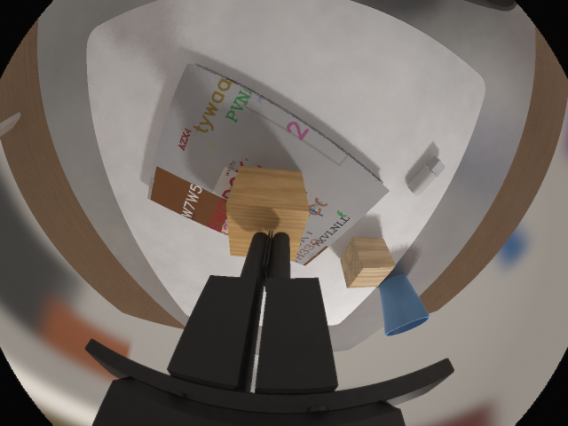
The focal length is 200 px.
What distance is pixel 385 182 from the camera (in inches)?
7.01

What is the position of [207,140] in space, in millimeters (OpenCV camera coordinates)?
(-58, -55, 134)

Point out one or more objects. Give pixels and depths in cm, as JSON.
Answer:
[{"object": "cup", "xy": [400, 305], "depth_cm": 25.3}, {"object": "book", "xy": [253, 137], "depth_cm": 13.4}, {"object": "plug", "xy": [426, 177], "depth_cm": 15.7}, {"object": "block", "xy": [266, 207], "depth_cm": 11.3}]

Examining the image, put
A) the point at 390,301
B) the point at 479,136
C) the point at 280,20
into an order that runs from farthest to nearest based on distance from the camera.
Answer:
the point at 390,301, the point at 479,136, the point at 280,20

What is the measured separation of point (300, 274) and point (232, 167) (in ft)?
0.633

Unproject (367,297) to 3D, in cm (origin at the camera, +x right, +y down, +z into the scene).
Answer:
(17.5, 17.7, 35.6)

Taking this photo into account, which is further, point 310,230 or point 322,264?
point 322,264

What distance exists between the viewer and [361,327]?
1.706ft

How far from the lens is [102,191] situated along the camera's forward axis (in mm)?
174

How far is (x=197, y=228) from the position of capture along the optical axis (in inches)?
8.44

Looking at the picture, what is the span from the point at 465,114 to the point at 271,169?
0.212 m

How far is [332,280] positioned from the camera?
29.3 centimetres

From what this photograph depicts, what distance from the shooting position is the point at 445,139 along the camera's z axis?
0.143 metres

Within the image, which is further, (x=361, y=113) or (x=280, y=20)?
(x=361, y=113)

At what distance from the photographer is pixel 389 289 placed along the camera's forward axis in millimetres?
290

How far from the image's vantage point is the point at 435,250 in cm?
26.5

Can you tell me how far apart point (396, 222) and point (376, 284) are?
0.272 feet

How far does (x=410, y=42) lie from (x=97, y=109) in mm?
291
